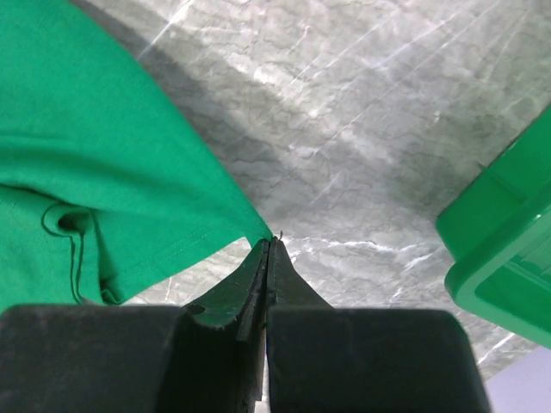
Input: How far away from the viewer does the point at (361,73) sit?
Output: approx. 17.5 cm
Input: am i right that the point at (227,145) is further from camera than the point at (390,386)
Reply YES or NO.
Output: YES
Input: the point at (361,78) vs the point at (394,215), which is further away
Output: the point at (394,215)
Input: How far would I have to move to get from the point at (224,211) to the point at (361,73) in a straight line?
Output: approx. 10.7 cm
